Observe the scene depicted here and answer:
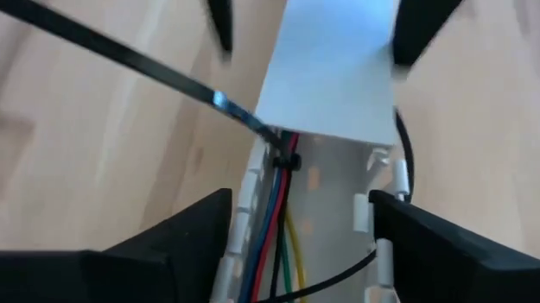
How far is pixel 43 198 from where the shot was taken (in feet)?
0.524

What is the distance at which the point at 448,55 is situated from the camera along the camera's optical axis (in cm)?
24.4

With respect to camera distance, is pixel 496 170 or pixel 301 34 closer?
pixel 301 34

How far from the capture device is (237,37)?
0.722ft

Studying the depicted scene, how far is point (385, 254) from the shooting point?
0.086 metres

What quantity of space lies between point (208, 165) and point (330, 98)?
0.328 feet

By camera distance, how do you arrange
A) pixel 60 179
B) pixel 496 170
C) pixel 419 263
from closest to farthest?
1. pixel 419 263
2. pixel 60 179
3. pixel 496 170

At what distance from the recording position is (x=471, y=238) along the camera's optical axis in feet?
0.213

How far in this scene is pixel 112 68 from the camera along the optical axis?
196 millimetres

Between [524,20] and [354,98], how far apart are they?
0.297 m

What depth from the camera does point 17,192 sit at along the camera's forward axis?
15.9 centimetres

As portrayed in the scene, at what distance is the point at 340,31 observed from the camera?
0.131 meters

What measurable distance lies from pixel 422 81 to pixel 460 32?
7.9cm

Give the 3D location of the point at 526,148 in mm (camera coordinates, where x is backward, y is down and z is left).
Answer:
(-220, -3, -205)

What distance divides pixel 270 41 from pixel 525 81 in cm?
22.8

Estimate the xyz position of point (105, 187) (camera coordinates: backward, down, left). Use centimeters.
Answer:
(-16.8, 2.2, 9.9)

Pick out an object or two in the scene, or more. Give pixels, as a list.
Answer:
- cables [282,220]
- black ziptie [289,164]
